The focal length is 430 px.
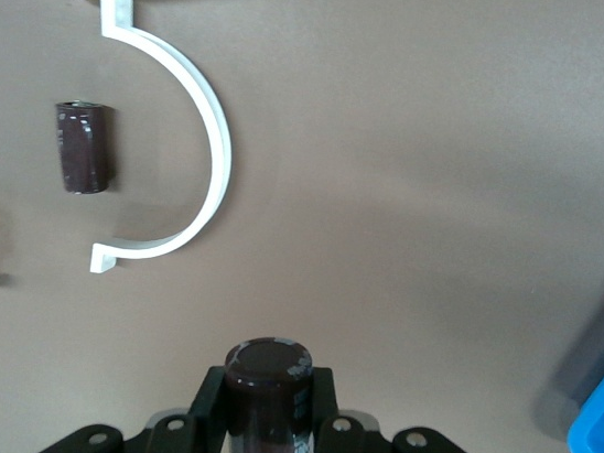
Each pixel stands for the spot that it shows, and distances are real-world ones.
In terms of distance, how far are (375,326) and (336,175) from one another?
0.425 ft

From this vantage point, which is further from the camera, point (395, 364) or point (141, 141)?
point (395, 364)

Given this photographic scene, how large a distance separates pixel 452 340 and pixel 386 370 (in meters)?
0.062

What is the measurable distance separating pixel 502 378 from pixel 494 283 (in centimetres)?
9.1

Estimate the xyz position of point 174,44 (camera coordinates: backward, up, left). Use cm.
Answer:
(-29.1, 12.3, 8.6)

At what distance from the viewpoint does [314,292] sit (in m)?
0.343

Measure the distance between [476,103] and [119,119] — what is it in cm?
24.9

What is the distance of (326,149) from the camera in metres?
0.304

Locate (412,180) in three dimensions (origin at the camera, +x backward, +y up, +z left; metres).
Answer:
(-0.305, 0.033, -0.078)

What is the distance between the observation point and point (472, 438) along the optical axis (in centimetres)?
37.7

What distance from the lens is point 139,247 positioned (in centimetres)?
32.8

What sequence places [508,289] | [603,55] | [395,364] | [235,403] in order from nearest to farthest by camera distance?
[235,403]
[603,55]
[508,289]
[395,364]

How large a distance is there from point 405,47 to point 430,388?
27.2cm

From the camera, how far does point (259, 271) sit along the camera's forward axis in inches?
13.45

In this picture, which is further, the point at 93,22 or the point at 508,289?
the point at 508,289

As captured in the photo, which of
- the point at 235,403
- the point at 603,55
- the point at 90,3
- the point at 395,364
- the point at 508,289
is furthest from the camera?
the point at 395,364

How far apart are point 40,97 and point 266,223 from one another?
19.0 centimetres

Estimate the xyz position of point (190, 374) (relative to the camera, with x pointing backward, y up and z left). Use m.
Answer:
(-0.385, -0.136, 0.103)

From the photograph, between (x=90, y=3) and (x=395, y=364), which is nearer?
(x=90, y=3)

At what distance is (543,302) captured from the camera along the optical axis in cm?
32.6

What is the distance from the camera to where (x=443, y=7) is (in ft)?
0.876

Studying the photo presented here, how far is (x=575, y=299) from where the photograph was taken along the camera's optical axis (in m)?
0.322

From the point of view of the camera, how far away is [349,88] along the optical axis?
11.36 inches
